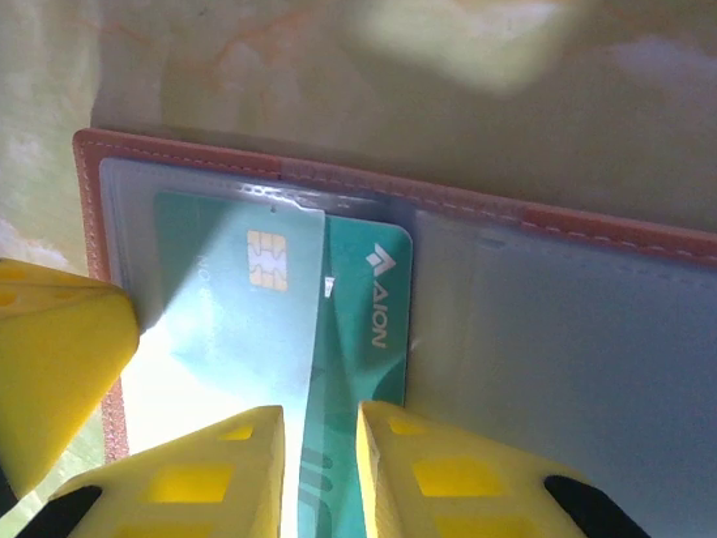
Operator: Sideways and up-down adjustment to point the claw at the gold chip at x=268, y=261? Use inches.
Robot: left by 0.4, then up by 1.0
Operator: Looking at this frame, how far are the fingertips from the darker teal card marked AION at x=370, y=307? Use inches.
Robot: 1.0
Operator: what is distance of the gold chip at x=268, y=261 to the camera
Use inches.
Robot: 3.8
